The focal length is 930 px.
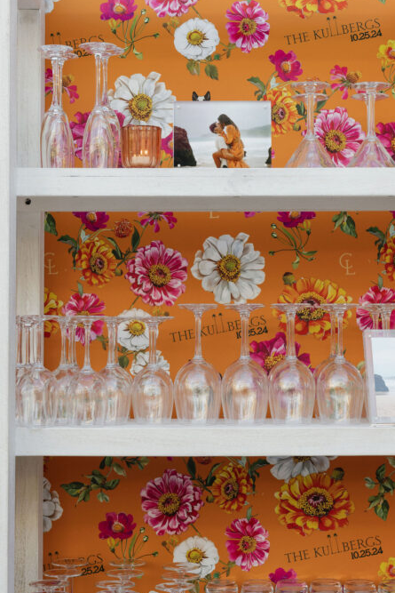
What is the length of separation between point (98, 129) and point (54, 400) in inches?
21.1

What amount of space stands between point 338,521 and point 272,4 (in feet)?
3.94

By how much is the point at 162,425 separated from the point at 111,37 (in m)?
0.96

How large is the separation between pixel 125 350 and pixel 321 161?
0.64 metres

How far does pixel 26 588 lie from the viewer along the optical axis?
1.99m

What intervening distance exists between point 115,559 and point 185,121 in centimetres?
99

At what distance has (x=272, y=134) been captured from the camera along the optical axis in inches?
85.6

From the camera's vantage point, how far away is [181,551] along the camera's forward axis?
210cm

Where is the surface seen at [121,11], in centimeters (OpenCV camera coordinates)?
(-18, -66, 219)

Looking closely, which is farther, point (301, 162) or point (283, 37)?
point (283, 37)

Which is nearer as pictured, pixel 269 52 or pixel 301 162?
pixel 301 162

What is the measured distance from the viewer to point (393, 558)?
209cm

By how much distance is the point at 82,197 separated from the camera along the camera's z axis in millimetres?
1795

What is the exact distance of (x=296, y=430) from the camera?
1715 millimetres

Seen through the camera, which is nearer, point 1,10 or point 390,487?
point 1,10

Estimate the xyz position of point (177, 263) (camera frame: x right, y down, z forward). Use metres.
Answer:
(-0.04, -0.08, 2.14)

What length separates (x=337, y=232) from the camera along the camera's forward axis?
7.05ft

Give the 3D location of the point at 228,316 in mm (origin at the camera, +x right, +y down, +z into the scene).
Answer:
(72, 48, 2153)

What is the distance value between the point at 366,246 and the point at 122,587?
36.9 inches

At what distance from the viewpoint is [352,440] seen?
1.72 meters

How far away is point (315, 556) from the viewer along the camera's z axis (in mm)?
2091
